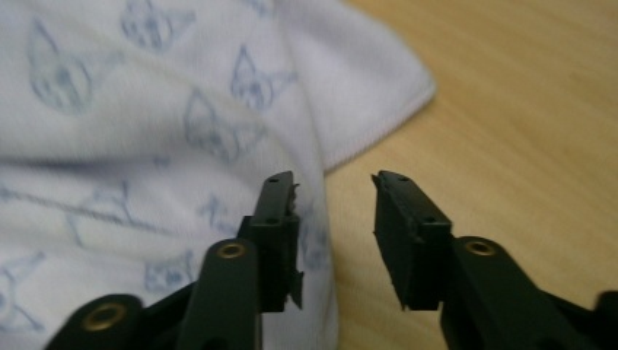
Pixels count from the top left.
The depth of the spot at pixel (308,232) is 11.7 centimetres.
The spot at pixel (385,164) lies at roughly 15.7 centimetres from the camera.
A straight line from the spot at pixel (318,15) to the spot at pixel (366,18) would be 2.7 centimetres long.
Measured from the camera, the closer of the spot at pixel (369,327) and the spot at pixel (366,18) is the spot at pixel (369,327).
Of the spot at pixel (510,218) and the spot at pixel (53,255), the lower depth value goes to the spot at pixel (53,255).
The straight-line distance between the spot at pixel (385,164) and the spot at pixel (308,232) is 6.1 centimetres.
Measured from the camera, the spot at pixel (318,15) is 17.3 centimetres away.
